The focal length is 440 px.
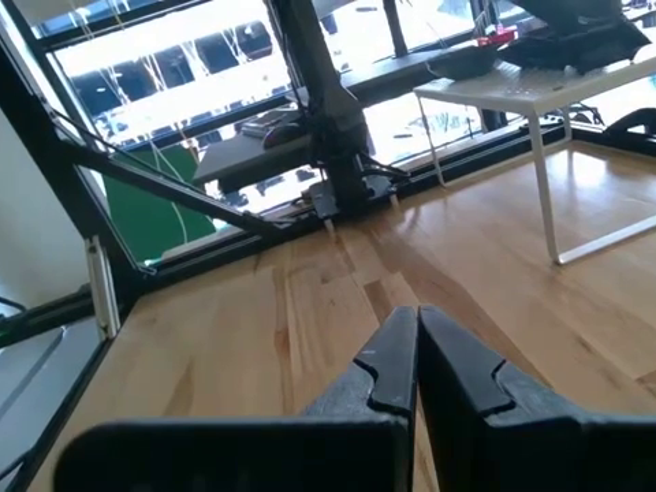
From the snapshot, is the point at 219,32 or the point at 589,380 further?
the point at 219,32

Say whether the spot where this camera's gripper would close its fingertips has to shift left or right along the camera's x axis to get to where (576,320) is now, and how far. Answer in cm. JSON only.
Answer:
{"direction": "right", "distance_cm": 16.9}

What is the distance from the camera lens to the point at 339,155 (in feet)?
2.191

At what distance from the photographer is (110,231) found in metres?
0.662

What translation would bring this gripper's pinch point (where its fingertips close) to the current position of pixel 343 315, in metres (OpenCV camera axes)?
(-0.006, 0.051, 0.346)

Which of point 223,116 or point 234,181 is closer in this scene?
point 234,181

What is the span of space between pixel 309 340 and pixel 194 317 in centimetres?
20.0

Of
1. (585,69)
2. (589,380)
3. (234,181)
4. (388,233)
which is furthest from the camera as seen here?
(234,181)

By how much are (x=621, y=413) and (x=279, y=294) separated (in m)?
0.383

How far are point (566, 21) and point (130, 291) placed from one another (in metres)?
0.656

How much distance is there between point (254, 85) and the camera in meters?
3.635

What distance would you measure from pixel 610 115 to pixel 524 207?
260 mm

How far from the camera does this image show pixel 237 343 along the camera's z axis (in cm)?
47.7

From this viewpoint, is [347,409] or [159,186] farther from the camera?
[159,186]

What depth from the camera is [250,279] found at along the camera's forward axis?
617mm

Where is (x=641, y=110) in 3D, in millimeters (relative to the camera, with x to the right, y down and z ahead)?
(436, -190, 571)

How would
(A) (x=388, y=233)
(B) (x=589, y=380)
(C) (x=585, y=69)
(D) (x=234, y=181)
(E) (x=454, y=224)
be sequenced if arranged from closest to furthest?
(B) (x=589, y=380) < (C) (x=585, y=69) < (E) (x=454, y=224) < (A) (x=388, y=233) < (D) (x=234, y=181)

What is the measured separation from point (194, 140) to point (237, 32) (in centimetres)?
89.1

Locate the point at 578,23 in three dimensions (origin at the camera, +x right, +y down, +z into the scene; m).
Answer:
(0.231, -0.206, 0.384)

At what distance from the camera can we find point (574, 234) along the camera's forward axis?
0.432 meters

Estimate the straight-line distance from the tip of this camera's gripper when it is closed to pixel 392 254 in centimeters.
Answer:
43.3

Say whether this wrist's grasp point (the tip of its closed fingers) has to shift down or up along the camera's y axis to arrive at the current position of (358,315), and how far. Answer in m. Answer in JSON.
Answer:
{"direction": "down", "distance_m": 0.050}

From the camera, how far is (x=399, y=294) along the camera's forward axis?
450 millimetres

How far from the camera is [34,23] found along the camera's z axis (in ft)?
10.576

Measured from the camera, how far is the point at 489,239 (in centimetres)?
48.3

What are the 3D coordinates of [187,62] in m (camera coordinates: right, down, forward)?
(-1.053, -1.397, 3.495)

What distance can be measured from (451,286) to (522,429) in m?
0.395
